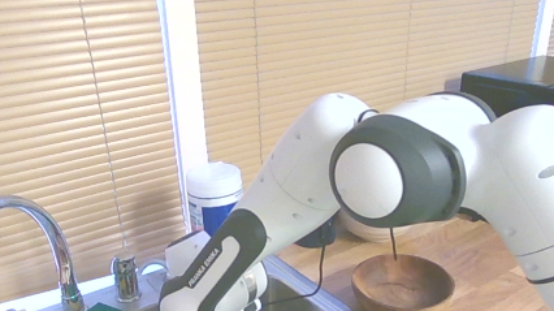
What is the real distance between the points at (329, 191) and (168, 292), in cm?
28.8
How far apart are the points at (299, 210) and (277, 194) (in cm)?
3.2
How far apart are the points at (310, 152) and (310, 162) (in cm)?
1.0
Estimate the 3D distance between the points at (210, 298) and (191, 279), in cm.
3.7
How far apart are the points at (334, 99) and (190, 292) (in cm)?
32.4
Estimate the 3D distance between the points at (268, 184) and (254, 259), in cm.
9.7
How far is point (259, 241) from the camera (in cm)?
61.4
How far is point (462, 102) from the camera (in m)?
0.499
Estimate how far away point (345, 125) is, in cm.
53.7
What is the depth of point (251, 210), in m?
0.622
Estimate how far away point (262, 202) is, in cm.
61.7
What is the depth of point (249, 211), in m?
0.621
